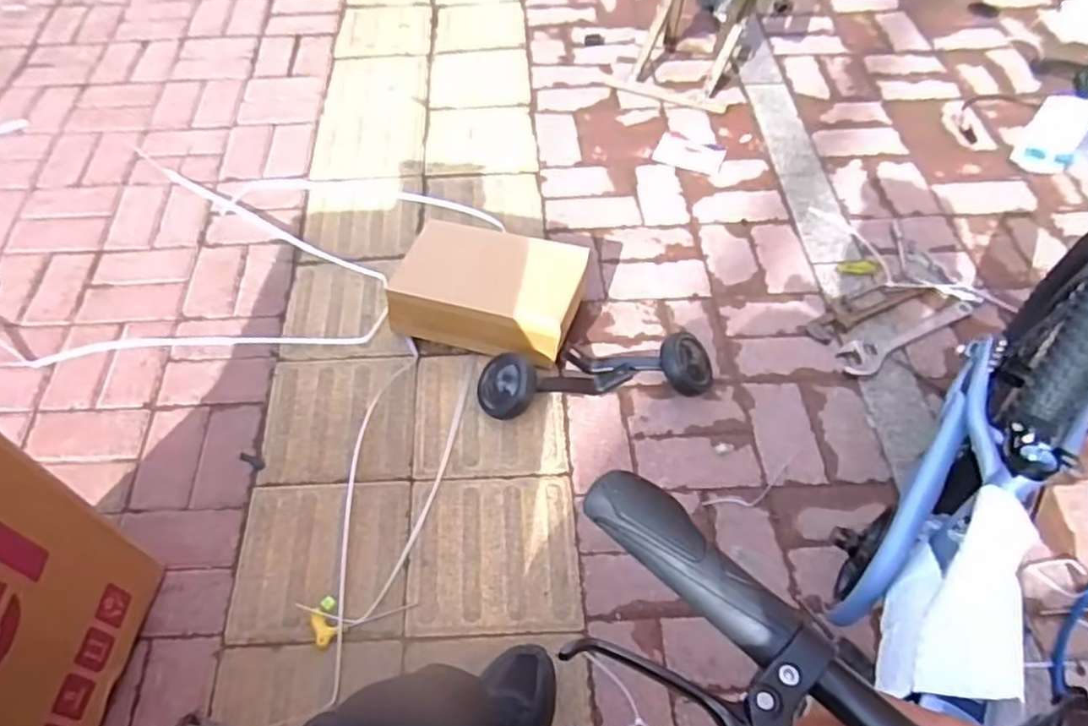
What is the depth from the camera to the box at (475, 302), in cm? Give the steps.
Opposite edges: (391, 275), (577, 311)
Physical size across the view ~ 33.1 cm
Size in pixels = sqrt((577 - 391)**2 + (311 - 275)**2) = 189 px
Focal length ~ 670 px
Depth = focal length * physical size / size in pixels = 670 * 33.1 / 189 = 117.3 cm
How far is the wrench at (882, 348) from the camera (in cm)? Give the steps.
Opposite edges: (838, 361), (975, 308)
Physical size across the view ~ 25.7 cm
Size in pixels = sqrt((975 - 838)**2 + (361 - 308)**2) = 147 px
Depth = focal length * physical size / size in pixels = 670 * 25.7 / 147 = 117.1 cm
